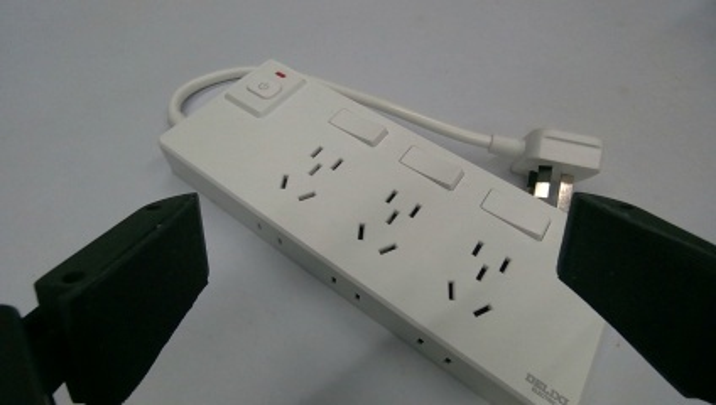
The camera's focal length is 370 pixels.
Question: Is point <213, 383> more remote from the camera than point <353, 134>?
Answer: Nope

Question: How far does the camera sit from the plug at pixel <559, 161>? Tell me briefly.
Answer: Looks like 17.8 centimeters.

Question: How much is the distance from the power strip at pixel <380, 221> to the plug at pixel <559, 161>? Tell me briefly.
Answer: Around 9.5 centimeters, point to point.

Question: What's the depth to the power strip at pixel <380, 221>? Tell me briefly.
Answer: Close to 16.2 centimeters.

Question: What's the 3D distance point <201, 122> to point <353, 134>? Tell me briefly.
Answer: My estimate is 8.0 centimeters.

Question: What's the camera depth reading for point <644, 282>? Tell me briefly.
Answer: Point <644, 282> sits about 7.2 centimeters away.

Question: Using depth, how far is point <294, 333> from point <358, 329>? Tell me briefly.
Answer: roughly 2.8 centimeters

